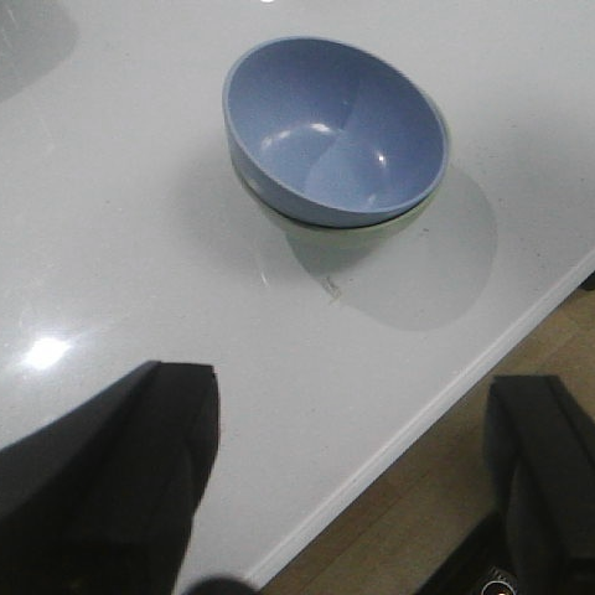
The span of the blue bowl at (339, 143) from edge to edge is 5in.
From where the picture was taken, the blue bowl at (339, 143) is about 16in away.
